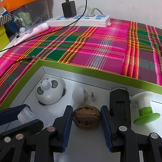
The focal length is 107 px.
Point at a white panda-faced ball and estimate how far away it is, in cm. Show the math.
Location: (50, 93)
Opposite edges: (46, 78), (55, 102)
Size in pixels = √((55 - 46)² + (102 - 78)²) = 26 px
Actual size ≈ 3.8 cm
Depth = focal length · actual size / size in pixels = 107 · 3.8 / 26 = 15.6 cm
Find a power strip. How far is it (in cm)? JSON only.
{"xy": [81, 19], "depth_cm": 32.4}
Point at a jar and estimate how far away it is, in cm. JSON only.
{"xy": [26, 114], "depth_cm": 11.0}
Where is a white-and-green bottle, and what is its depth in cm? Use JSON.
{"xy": [145, 107], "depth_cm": 10.5}
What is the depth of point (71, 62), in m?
0.21
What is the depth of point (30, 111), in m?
0.12
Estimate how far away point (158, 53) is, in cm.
20.7
